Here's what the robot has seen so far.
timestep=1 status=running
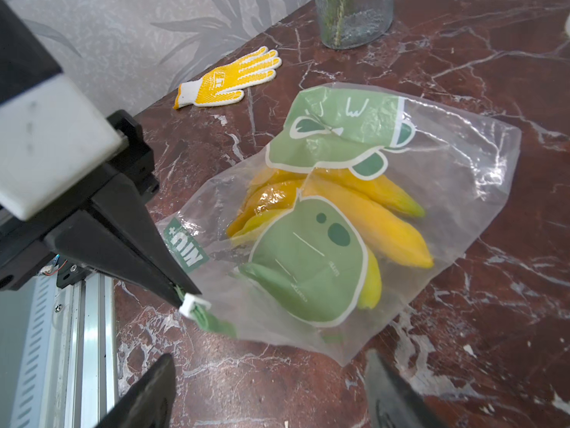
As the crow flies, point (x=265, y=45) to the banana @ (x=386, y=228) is 20.4 in.
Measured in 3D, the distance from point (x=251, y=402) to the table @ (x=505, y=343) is 7.6 in.
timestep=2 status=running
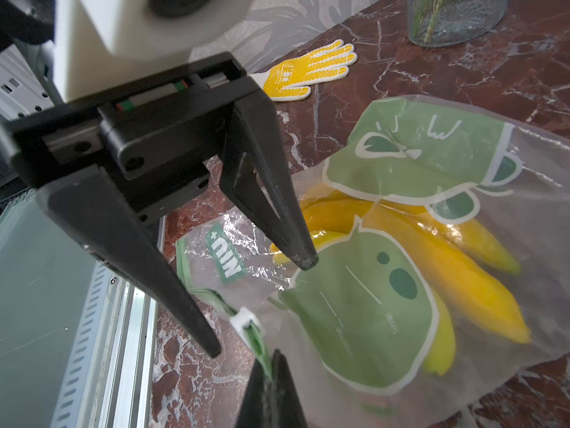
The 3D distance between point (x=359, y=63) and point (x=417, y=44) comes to 3.4 in.
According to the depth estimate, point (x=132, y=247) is 3.4 in from the camera.
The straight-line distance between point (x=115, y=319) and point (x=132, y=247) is 12.2 in.
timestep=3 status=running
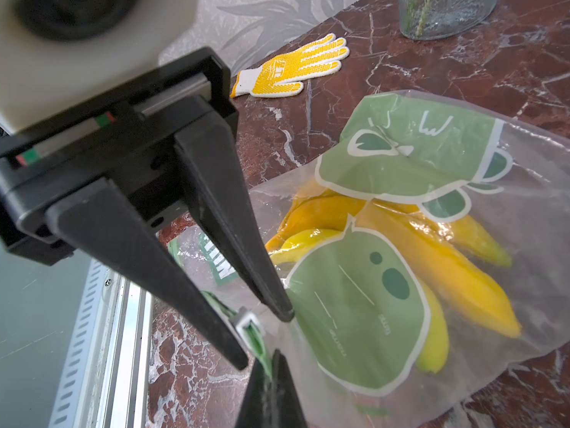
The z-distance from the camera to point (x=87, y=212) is 2.9 in.
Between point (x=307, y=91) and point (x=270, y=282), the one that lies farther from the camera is point (x=307, y=91).
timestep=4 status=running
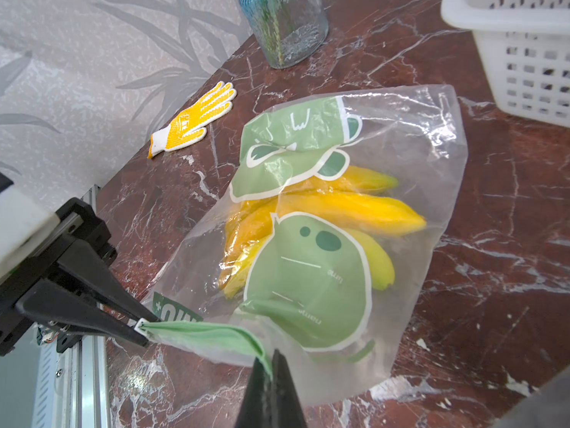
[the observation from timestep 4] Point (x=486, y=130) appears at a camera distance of 9.7 in.
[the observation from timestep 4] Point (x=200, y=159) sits 17.9 in from the camera.
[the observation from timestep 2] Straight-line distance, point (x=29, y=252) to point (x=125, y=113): 24.5 in.
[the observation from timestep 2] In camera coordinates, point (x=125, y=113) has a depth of 3.8 in.
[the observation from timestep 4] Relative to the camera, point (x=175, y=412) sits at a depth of 9.5 in.
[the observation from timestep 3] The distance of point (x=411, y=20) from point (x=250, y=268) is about 18.1 in.
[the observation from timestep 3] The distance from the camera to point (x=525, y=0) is 14.5 in.
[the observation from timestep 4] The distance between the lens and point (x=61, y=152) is 22.6 in.
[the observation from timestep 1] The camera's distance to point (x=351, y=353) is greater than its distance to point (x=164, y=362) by 4.9 in.
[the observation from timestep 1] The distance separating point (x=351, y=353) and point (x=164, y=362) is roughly 6.5 in.
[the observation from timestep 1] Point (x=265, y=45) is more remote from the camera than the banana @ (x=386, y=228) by 14.2 in.
